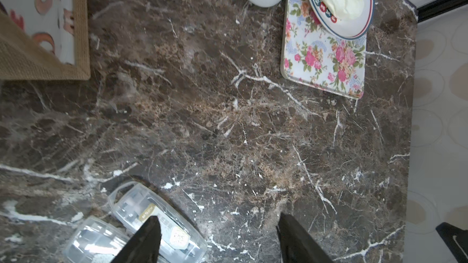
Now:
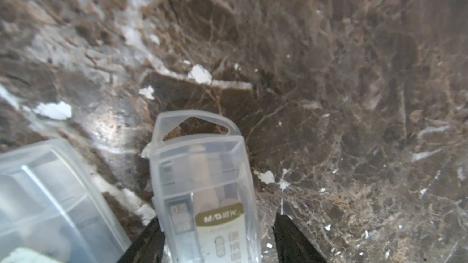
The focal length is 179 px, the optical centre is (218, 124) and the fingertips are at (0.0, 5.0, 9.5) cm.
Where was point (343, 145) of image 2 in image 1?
[188, 153]
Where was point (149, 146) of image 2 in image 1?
[111, 207]
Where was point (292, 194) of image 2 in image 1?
[184, 184]
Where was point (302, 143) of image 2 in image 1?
[171, 165]
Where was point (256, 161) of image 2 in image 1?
[159, 183]
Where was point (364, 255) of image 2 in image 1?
[247, 184]
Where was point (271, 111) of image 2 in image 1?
[150, 164]
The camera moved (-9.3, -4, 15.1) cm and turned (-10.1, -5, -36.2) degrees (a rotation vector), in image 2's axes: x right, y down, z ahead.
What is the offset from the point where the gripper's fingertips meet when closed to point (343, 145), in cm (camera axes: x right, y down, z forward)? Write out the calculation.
Match in image 1: (188, 153)
Lens distortion: small
With the camera's turn undone = (188, 153) rotated by (10.1, 5, 36.2) degrees = (201, 105)
Parallax in x = 201 - 343 = -142 px
Pixels from centre = 201 - 218 = -17 px
Depth = (focal length × move right - pixels from centre × move ahead) / parallax = (179 × (-9.3) - (-17) × 15.1) / (-142) = (-1664.7 - (-256.7)) / (-142) = -1408 / (-142) = 9.9 cm
Right of the camera = (x - centre x) × depth / focal length = (343 - 218) × 9.9 / 179 = 6.9 cm
Down from the camera = (y - centre y) × depth / focal length = (145 - 124) × 9.9 / 179 = 1.2 cm
From the fingertips = (right, down, depth) - fingertips = (6.9, 1.2, 9.9) - (0.0, 5.0, 9.5) = (6.9, -3.8, 0.4) cm
Between the fingers? no
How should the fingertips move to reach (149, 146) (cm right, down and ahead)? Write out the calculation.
Match in image 1: (111, 207)
Lens distortion: small, but non-square pixels can throw off triangulation
Estimated depth ≈ 8.1 cm
Right of the camera = (x - centre x) × depth / focal length = (149 - 218) × 8.1 / 179 = -3.1 cm
Down from the camera = (y - centre y) × depth / focal length = (146 - 124) × 8.1 / 179 = 1.0 cm
From the fingertips = (right, down, depth) - fingertips = (-3.1, 1.0, 8.1) - (0.0, 5.0, 9.5) = (-3.1, -4.0, -1.4) cm
Between the fingers? no
